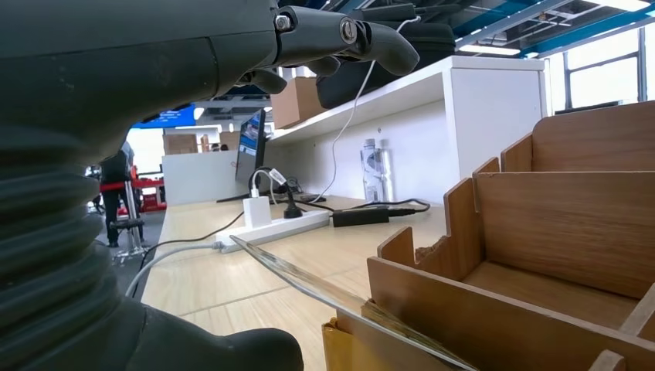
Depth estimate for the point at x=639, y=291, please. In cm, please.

Approximately 12.8 cm

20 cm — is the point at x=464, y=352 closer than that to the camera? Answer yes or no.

Yes

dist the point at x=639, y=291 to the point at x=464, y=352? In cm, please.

Approximately 7.6 cm

